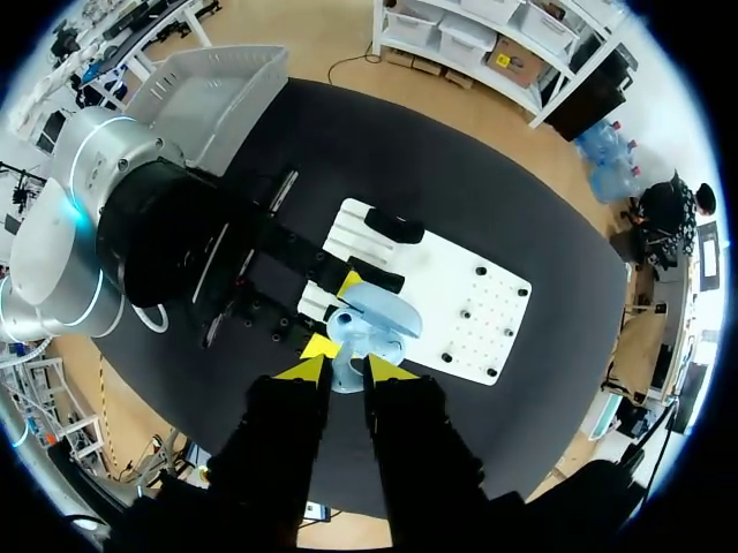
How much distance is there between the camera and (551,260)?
29.7 centimetres

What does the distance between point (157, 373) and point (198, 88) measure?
57.2 centimetres

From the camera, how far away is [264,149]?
313 mm

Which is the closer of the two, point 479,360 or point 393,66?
point 479,360

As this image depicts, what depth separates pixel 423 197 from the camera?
306 mm

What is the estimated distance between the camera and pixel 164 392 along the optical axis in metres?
0.29

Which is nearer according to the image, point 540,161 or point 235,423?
point 235,423

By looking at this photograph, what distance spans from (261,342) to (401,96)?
1416mm

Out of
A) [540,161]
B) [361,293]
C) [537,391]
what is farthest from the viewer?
[540,161]

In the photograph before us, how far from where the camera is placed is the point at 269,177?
31.0 centimetres

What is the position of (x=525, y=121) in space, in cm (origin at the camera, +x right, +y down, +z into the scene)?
(112.5, -97.8, 109.2)

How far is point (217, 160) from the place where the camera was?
0.28m

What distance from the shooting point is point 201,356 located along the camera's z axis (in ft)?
0.97

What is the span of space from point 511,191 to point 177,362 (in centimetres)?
59.1

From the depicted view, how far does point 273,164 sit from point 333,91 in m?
0.16

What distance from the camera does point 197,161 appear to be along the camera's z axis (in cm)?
23.6

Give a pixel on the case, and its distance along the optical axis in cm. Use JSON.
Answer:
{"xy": [375, 315], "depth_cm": 13.1}

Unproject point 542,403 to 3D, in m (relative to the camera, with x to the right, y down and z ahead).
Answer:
(0.326, 0.235, 0.280)
